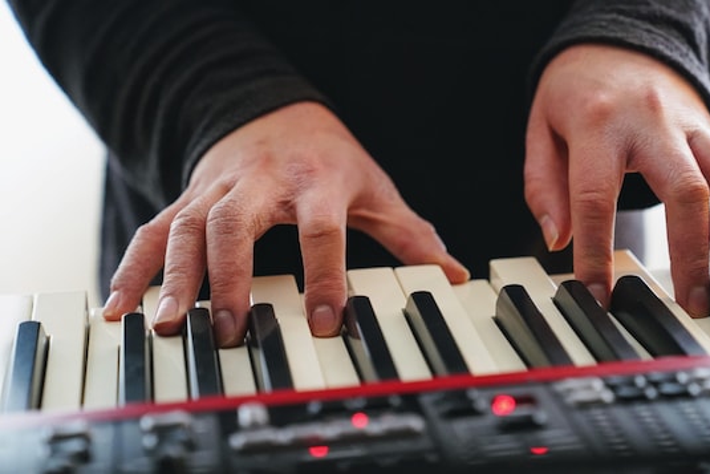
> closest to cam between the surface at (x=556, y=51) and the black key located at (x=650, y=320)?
the black key located at (x=650, y=320)
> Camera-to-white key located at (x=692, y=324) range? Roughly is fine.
roughly 73 cm
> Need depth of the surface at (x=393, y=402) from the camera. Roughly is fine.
roughly 63 cm
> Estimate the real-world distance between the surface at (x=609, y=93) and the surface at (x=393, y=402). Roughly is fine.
roughly 24 cm
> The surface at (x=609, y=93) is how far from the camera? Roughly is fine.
roughly 81 cm
